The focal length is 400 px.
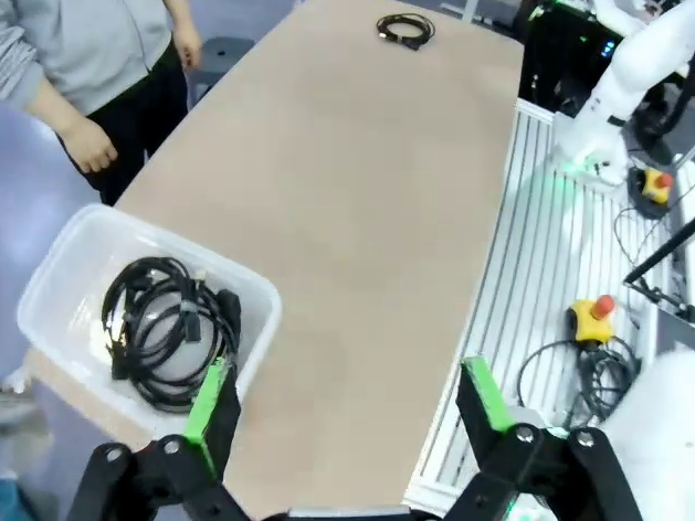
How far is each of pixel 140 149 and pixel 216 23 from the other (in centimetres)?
188.5

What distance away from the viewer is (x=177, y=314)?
48.7cm

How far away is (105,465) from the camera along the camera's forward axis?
0.269 feet

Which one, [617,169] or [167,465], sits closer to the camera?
[167,465]

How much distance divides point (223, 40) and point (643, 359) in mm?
1899

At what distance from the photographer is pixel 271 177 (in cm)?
64.6

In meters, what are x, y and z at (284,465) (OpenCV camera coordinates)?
(-0.079, 0.255, 0.451)

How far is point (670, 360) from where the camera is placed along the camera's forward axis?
0.311 metres

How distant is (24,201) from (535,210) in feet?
7.553

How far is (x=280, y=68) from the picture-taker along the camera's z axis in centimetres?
77.9

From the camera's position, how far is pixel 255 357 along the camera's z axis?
40.8cm

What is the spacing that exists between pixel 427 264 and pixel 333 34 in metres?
0.622

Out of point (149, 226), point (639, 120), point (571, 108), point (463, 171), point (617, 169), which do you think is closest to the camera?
point (149, 226)

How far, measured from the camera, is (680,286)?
76.4 centimetres

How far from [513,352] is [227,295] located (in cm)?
51.9

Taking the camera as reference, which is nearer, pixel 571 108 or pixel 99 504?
pixel 99 504

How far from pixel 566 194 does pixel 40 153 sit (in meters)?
2.526

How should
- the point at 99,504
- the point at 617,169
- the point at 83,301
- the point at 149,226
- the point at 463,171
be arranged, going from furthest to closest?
the point at 617,169, the point at 463,171, the point at 83,301, the point at 149,226, the point at 99,504

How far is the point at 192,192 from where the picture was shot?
0.624 meters

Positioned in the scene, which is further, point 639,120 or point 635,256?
point 639,120

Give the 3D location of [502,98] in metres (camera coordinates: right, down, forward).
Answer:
(0.340, -0.357, 0.789)

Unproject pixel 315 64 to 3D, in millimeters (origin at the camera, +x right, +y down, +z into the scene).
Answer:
(-69, -423, 793)

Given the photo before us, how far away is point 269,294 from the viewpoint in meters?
0.433
